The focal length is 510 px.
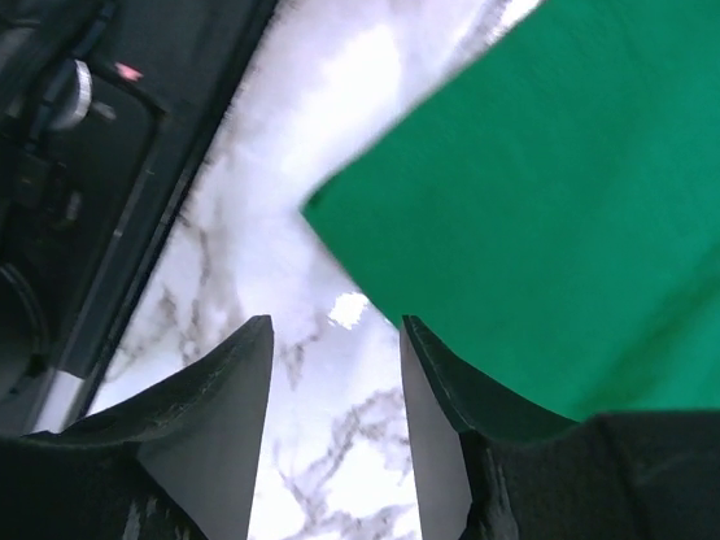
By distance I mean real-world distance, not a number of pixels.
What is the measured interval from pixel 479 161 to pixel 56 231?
0.146 metres

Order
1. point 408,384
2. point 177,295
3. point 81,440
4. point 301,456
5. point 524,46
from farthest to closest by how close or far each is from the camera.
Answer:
point 301,456, point 177,295, point 524,46, point 408,384, point 81,440

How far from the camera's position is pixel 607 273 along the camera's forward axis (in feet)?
0.592

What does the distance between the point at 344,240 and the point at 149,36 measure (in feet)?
0.294

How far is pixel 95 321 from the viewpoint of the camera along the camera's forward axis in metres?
0.190

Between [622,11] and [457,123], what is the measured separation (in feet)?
0.191

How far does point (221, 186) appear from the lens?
0.173 meters

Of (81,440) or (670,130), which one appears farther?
(670,130)

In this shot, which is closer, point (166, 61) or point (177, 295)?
point (166, 61)

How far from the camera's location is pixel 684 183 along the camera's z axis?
169 mm

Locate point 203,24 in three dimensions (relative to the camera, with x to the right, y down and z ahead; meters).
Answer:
(-0.049, -0.076, 0.155)

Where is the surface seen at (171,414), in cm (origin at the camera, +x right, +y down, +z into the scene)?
(-2.9, 2.2, 7.9)

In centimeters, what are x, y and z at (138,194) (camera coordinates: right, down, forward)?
(-7.7, -2.6, 17.4)

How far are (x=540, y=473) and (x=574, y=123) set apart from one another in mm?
144

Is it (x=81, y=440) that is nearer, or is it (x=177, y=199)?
(x=81, y=440)

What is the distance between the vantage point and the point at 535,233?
0.176 m

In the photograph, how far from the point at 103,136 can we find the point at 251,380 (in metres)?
0.100

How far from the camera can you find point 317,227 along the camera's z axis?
17.6 centimetres

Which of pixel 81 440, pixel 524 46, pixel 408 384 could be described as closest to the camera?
pixel 81 440

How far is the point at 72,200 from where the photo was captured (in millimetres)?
170

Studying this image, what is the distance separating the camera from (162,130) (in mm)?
167

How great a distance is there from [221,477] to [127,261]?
0.376 feet

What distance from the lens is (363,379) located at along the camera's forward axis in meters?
0.197
